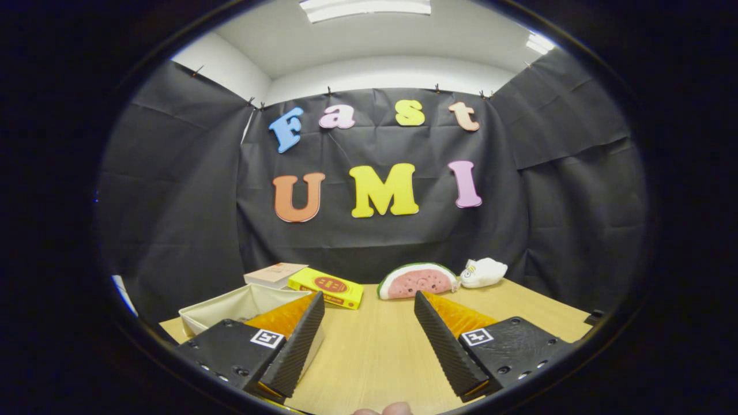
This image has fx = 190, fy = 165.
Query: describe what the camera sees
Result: A fisheye view past two gripper jaws shows a table with an open bin, a yellow box, a watermelon-slice plush and a white soft toy, in front of black cloth with colourful letters on it.
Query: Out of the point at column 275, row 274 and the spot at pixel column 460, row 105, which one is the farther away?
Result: the spot at pixel column 460, row 105
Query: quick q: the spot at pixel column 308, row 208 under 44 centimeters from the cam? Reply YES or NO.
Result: NO
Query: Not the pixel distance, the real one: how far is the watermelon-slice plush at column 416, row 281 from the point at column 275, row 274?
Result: 55.9 centimeters
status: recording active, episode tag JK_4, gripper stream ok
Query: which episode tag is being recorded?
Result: The episode tag is JK_4.
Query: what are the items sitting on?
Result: They're on a light wood-coloured tabletop.
